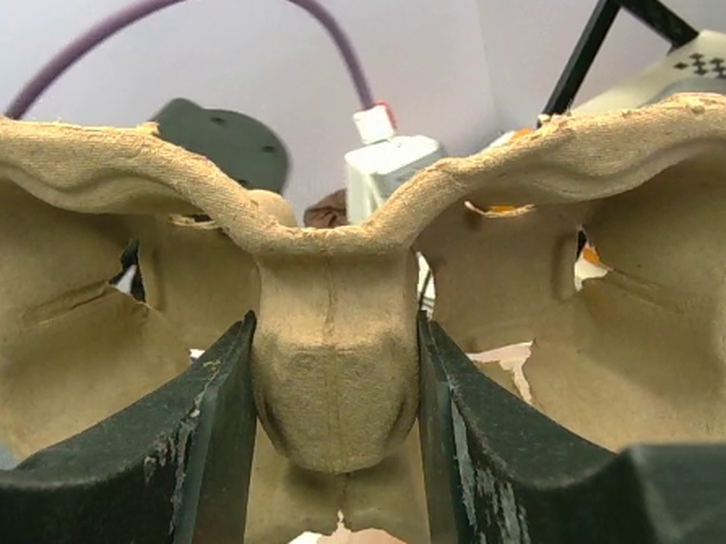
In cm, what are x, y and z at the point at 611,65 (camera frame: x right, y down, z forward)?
(35.2, -29.2, 89.0)

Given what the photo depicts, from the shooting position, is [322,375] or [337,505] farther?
[337,505]

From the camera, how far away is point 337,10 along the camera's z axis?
88.5 centimetres

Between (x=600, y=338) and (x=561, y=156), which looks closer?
(x=561, y=156)

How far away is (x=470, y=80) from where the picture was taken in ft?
3.52

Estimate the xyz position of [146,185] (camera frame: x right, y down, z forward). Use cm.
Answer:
(-4.4, -1.8, 13.0)

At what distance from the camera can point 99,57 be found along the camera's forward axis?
73.8cm

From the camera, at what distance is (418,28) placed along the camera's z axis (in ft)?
3.20

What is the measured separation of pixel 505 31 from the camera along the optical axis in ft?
3.30

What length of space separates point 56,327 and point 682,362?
6.54 inches

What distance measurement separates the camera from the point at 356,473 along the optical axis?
155 millimetres

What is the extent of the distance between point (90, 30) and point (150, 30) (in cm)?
7.6

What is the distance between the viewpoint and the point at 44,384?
0.561 ft

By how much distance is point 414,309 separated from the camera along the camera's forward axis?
144mm

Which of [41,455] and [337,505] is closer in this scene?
[41,455]

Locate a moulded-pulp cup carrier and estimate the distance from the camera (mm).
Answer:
(653, 268), 168 mm

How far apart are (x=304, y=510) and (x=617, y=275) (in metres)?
0.11

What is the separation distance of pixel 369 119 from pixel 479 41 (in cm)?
78.0
